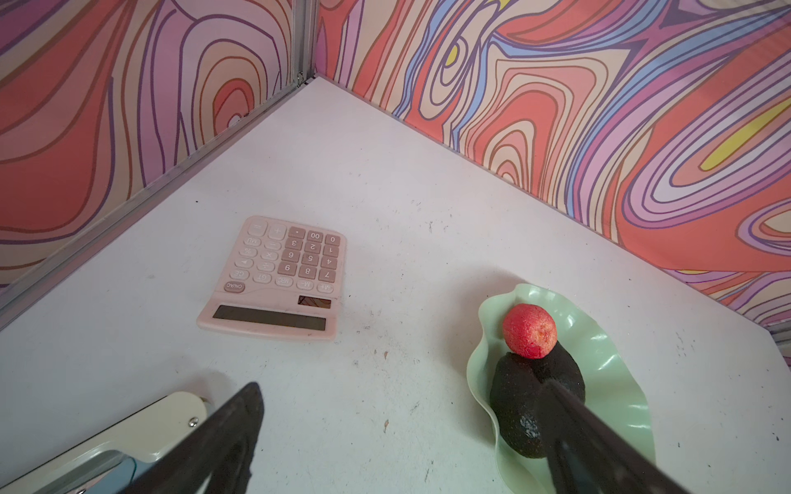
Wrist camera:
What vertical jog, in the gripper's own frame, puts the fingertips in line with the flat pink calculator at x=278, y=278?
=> down by 75 mm
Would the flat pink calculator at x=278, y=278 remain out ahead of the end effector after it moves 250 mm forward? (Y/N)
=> N
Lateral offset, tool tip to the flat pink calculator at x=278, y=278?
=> left by 123 mm
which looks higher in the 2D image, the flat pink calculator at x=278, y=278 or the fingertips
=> the flat pink calculator at x=278, y=278
